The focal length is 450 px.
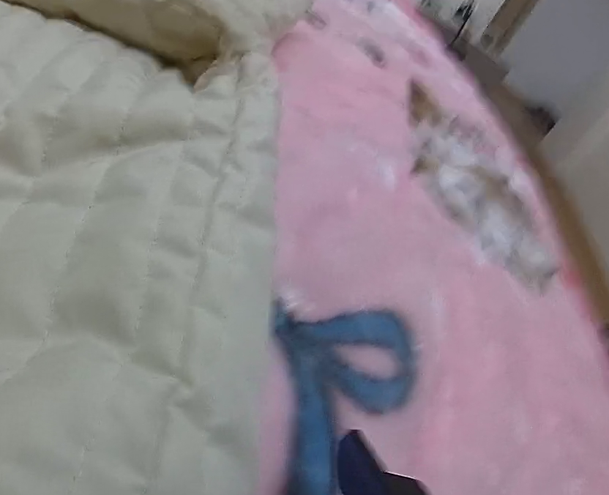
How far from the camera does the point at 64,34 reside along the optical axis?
0.603ft

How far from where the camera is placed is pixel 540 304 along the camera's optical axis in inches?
12.58

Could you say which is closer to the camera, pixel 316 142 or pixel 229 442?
pixel 229 442

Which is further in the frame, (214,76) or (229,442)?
(214,76)

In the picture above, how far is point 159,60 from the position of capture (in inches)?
8.76

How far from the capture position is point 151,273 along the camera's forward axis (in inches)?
4.98

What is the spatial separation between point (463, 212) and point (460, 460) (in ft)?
0.68

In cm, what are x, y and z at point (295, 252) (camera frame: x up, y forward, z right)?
(-0.2, 20.1, -0.4)

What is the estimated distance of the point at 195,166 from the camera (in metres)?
0.17

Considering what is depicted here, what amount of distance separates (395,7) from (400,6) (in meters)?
0.06

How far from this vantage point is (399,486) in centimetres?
8.5

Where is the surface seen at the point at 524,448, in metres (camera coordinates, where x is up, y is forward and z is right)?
(-0.098, 0.204, 0.124)

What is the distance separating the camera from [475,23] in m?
1.46

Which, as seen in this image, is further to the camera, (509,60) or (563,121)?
(509,60)

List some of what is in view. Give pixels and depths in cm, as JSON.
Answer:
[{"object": "pink blanket", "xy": [460, 212], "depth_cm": 33.4}]

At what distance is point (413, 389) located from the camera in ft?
0.61

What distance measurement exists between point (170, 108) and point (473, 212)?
0.844ft

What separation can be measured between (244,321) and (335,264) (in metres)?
0.09
